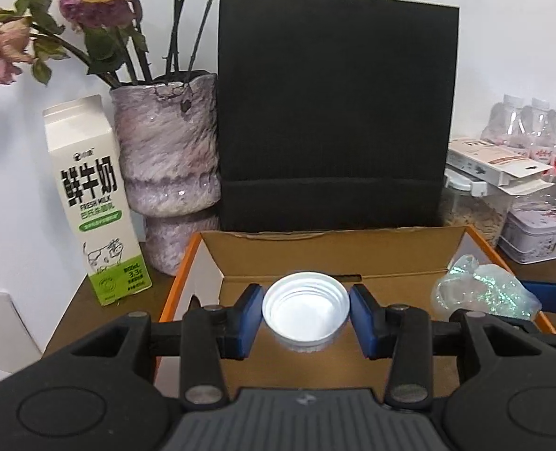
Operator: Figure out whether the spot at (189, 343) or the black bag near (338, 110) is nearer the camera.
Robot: The spot at (189, 343).
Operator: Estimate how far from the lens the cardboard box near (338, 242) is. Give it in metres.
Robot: 0.396 m.
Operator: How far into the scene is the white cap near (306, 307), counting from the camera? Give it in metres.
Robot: 0.156 m.
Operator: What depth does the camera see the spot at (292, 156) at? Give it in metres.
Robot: 0.367 m.
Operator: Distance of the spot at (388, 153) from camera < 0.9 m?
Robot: Yep.
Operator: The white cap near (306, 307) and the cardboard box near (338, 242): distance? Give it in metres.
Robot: 0.247 m.
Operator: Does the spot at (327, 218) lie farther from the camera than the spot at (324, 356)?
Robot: Yep.
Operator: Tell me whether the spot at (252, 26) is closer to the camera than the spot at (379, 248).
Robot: Yep.
